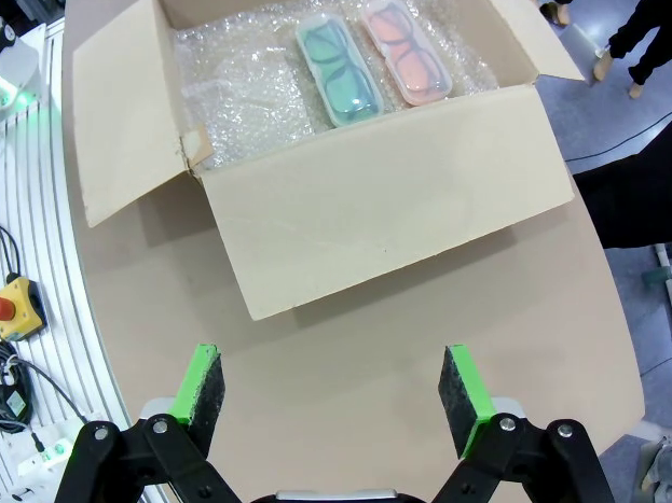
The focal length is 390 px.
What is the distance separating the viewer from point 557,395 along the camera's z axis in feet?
1.263

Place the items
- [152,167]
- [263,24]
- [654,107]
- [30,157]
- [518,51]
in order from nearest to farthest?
[152,167] → [518,51] → [263,24] → [30,157] → [654,107]

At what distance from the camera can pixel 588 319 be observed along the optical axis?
15.95 inches

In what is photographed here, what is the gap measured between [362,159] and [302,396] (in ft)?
0.778

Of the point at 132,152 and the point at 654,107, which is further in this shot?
the point at 654,107

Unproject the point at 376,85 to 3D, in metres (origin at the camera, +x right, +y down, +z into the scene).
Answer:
(0.049, -0.202, 0.441)

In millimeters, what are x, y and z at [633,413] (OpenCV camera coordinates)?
(406, 218, 384)

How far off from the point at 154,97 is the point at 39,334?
463mm

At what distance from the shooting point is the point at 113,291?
382 mm

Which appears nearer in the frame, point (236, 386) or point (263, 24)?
point (236, 386)

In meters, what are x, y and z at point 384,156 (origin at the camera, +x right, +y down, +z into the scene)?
(0.042, -0.082, 0.326)

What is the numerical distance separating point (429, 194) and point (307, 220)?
0.354ft

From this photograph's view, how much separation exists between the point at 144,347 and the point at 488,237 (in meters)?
0.398

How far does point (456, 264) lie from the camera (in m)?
0.409

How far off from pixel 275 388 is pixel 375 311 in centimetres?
12.9

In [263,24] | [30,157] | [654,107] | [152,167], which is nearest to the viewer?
[152,167]

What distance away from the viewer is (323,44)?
0.422 m

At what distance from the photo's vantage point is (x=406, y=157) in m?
0.328

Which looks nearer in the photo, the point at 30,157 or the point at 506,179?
the point at 506,179

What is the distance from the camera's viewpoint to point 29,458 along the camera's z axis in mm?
416

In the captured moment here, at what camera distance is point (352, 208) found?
32.2 centimetres

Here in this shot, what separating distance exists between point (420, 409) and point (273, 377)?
156 mm

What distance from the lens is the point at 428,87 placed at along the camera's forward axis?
1.392 feet
